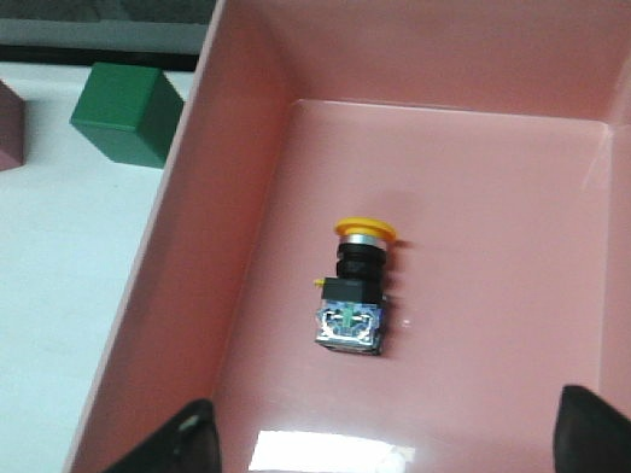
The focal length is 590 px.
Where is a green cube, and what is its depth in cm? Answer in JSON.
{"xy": [127, 111], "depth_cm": 37.4}
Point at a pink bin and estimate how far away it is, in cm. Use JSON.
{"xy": [502, 129], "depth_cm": 38.8}
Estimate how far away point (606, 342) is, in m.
0.324
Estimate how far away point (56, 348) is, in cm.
37.7
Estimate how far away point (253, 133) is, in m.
0.363
